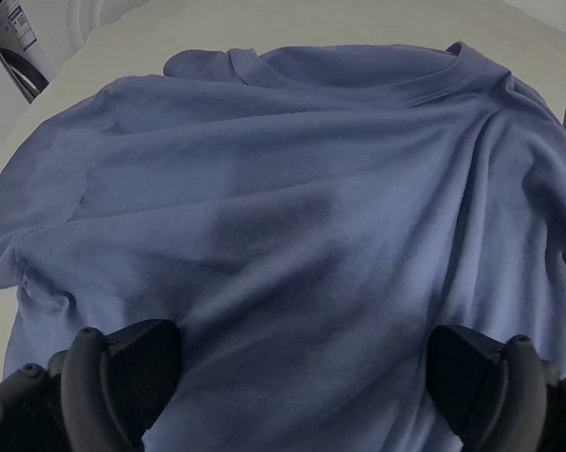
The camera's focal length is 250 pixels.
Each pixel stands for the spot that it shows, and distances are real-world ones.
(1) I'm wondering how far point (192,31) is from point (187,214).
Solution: 0.242 metres
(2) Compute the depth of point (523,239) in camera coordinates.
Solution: 0.090 metres
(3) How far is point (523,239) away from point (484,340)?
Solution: 0.073 metres
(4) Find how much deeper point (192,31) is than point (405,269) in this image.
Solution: 0.119 metres
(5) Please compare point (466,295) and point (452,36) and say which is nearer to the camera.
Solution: point (466,295)
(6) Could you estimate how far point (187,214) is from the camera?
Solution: 0.106 metres
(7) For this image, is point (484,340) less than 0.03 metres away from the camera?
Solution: nope
